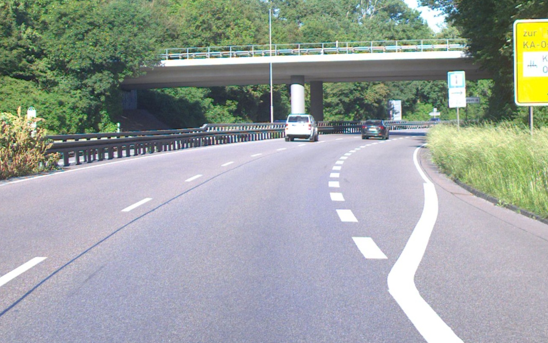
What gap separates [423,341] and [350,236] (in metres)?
8.06

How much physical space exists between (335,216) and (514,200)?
19.1 ft

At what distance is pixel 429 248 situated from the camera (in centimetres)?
1620

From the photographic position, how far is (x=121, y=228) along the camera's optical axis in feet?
58.4

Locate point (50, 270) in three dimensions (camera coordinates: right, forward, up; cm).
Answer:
(-201, 1315, -88)

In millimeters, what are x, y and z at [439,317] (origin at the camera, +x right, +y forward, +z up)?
(1225, 10808, -1074)

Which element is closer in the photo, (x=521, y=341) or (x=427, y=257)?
(x=521, y=341)

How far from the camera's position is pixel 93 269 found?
525 inches

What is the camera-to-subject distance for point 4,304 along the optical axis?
10.9 metres

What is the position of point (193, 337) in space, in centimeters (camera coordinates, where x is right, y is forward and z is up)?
(-53, 971, -109)

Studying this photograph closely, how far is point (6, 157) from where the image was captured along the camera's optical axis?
34.6 m

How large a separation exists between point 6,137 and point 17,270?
64.5 ft

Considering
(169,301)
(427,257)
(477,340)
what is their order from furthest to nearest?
(427,257)
(169,301)
(477,340)

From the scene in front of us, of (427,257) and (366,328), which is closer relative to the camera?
(366,328)

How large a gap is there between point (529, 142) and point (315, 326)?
18875mm

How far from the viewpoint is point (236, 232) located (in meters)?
17.6

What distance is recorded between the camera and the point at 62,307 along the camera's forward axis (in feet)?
36.1

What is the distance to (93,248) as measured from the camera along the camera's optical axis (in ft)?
49.8

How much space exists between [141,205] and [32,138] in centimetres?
1424

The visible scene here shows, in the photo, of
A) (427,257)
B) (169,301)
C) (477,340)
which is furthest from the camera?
(427,257)

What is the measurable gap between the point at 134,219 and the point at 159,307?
8.60m

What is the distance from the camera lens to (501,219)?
20.8 meters
